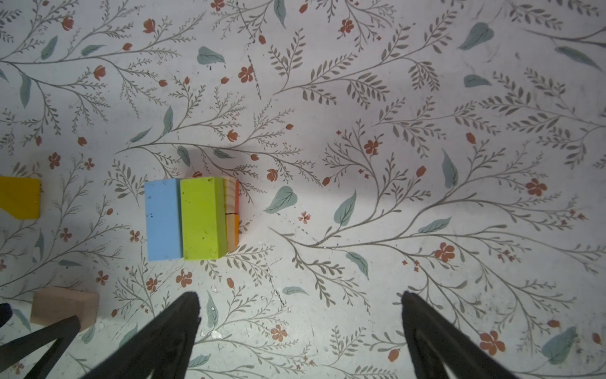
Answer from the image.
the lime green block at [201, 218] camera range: 16.5 centimetres
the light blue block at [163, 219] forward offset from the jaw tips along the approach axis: 7.9 centimetres
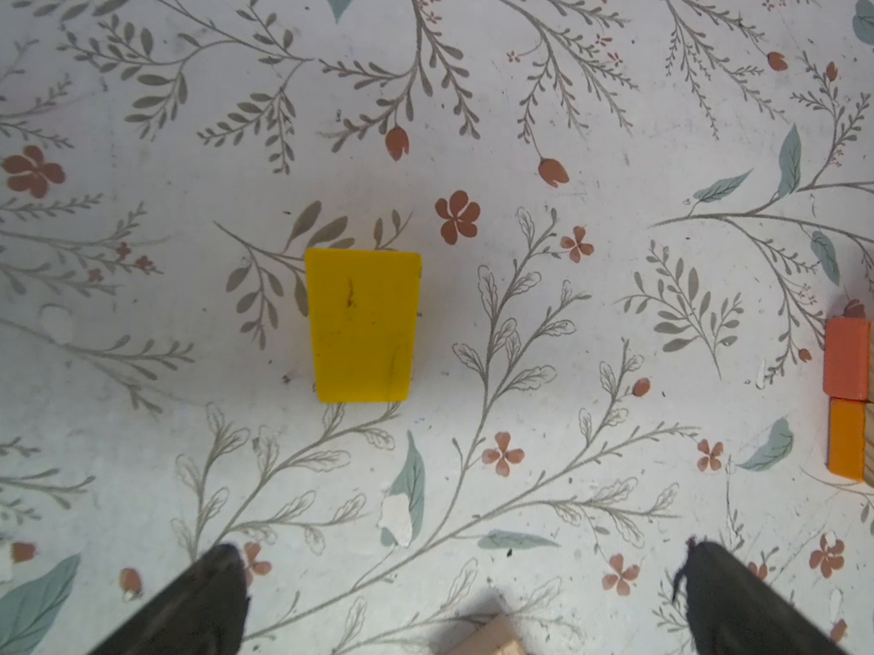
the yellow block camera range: 13.3 centimetres
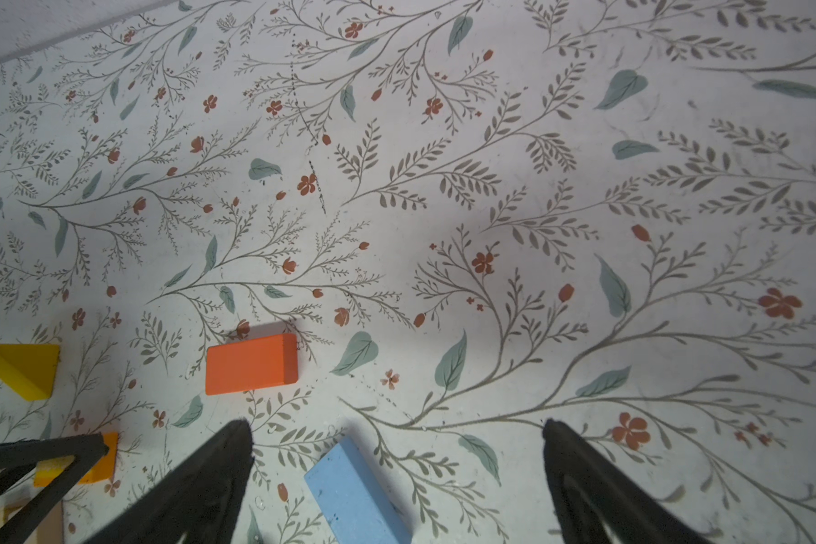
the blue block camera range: 16.4 centimetres
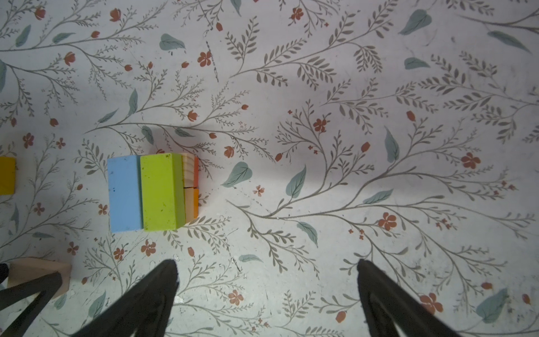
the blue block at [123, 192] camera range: 16.1 centimetres
